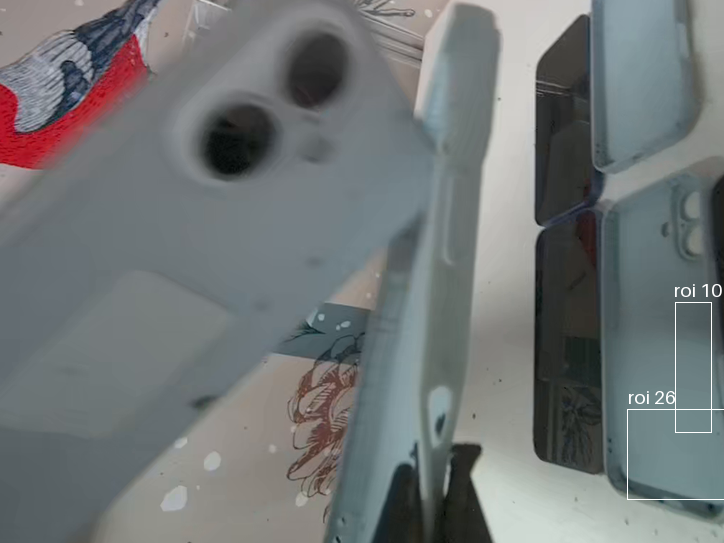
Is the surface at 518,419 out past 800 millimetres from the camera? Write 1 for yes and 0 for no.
0
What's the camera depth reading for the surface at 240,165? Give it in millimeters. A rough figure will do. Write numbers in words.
ninety-two millimetres
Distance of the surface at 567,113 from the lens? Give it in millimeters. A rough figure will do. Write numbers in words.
three hundred forty-one millimetres
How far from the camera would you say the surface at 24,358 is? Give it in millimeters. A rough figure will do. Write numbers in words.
ninety-nine millimetres
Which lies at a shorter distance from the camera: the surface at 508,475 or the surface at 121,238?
the surface at 121,238
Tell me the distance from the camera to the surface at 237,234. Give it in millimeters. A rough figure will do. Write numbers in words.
one hundred millimetres
